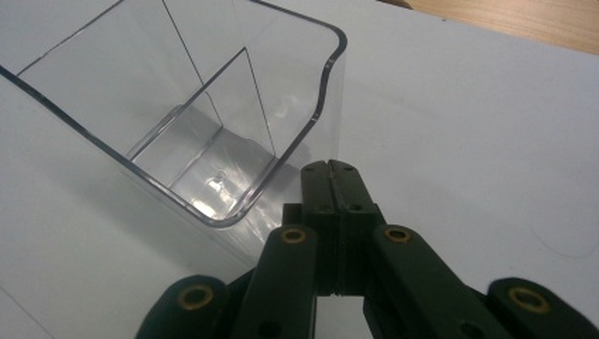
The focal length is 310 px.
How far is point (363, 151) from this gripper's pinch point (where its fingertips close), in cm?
7.9

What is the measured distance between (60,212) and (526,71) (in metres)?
0.306

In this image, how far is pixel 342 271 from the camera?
0.079 metres

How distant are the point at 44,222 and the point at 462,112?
25.9 centimetres

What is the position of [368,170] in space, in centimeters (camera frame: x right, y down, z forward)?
(4.0, 0.0, 17.7)

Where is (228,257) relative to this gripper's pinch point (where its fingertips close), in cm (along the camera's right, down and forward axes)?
(-4.5, 3.7, 4.6)

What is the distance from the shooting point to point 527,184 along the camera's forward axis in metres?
0.165

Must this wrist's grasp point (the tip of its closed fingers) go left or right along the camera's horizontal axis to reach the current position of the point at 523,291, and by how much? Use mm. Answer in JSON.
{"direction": "right", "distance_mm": 33}

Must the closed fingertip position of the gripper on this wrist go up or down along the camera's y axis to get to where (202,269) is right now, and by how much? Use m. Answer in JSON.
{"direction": "down", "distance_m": 0.042}

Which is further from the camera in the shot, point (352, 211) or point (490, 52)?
point (490, 52)

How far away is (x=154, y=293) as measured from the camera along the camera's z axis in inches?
6.01

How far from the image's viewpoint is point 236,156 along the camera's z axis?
7.63 inches

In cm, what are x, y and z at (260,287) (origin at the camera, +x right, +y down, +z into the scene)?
(-0.7, 2.2, 5.7)

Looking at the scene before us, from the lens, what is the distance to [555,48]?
0.209 metres

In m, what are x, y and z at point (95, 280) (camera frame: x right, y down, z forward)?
(-0.105, 0.057, 0.158)

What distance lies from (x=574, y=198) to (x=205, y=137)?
21.3 centimetres

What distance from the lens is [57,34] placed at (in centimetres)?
25.9

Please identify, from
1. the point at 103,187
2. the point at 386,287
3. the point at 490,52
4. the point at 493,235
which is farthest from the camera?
the point at 490,52

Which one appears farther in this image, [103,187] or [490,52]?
[490,52]

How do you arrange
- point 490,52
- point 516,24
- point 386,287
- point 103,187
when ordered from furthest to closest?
1. point 516,24
2. point 490,52
3. point 103,187
4. point 386,287

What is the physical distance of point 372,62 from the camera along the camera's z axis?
217 mm

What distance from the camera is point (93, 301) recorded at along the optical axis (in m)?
0.153

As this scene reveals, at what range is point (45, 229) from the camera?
174mm

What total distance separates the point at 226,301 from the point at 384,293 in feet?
0.112

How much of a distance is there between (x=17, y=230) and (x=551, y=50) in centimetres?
35.7

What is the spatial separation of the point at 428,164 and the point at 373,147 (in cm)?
3.2
